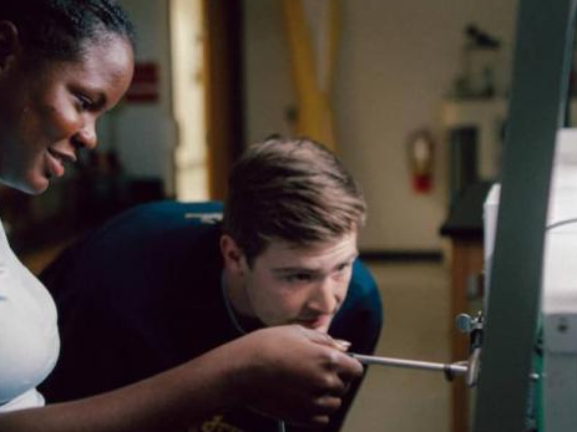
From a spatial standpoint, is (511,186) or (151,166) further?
(151,166)

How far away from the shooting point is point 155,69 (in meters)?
5.55

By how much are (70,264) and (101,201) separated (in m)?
3.44

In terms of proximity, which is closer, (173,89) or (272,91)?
(173,89)

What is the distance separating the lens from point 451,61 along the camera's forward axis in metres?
7.00

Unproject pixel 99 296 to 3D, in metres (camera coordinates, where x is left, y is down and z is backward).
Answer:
(0.29, 0.13, -1.65)

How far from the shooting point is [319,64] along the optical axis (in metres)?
7.08

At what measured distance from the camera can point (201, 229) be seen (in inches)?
67.1

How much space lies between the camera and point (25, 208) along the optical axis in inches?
185

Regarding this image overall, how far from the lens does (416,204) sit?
7234 millimetres

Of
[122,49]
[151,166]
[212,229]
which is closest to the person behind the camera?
[122,49]

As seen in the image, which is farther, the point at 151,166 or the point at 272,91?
the point at 272,91

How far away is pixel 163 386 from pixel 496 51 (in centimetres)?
631

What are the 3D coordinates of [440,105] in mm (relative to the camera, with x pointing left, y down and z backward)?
(-1016, -742, -7034)

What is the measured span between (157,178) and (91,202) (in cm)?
47

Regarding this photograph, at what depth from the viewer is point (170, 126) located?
5692 mm

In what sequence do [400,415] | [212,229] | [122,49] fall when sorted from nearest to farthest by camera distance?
[122,49]
[212,229]
[400,415]

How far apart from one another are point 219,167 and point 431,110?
1485mm

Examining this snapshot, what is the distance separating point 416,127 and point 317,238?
5.83 meters

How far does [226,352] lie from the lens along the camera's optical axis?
88 centimetres

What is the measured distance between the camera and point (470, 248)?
296 centimetres

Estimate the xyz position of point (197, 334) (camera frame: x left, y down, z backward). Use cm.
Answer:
(14, 18, -163)

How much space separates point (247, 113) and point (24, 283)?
6.31 meters
